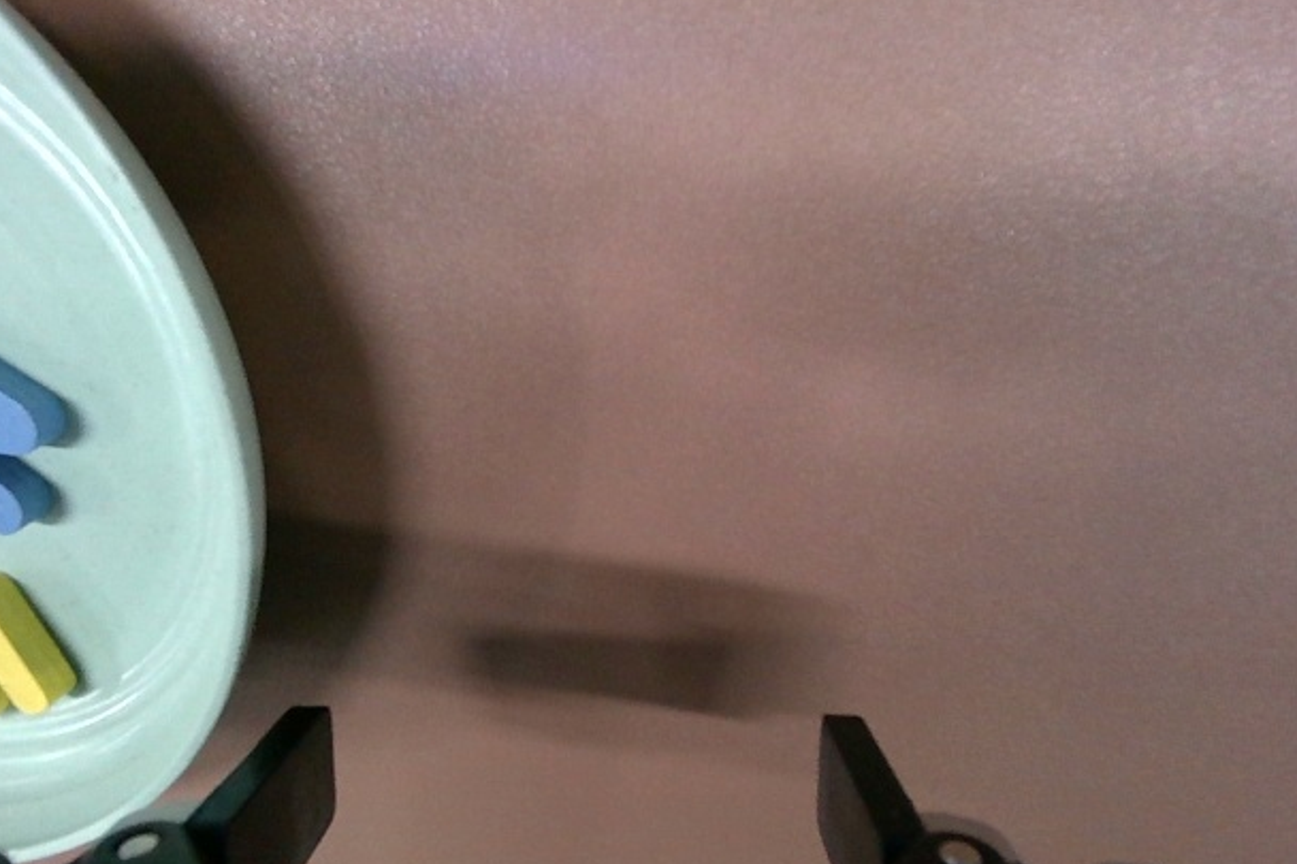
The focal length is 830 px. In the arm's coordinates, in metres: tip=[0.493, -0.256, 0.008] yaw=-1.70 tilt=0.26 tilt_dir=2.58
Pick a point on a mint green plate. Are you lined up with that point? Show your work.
Mint green plate: at (71, 267)
Going straight down, the gripper lands at: (590, 705)
Offset right in the image ≈ -0.092 m
Offset up in the image ≈ 0.096 m
Image right, in the arm's axes = (cos(yaw), sin(yaw)) = (cos(-1.70), sin(-1.70)) = (-0.129, -0.992)
Image up, in the arm's axes = (-sin(yaw), cos(yaw)) = (0.992, -0.129)
Move = offset right · image right + offset up · image up = -0.092 · (-0.129, -0.992) + 0.096 · (0.992, -0.129) = (0.107, 0.079) m
Target = tip + move = (0.493, -0.256) + (0.107, 0.079) = (0.600, -0.177) m
Length of the move = √(0.107² + 0.079²) = 0.133 m
Lined up (within 0.02 m)? 0.133 ≥ 0.02, so no
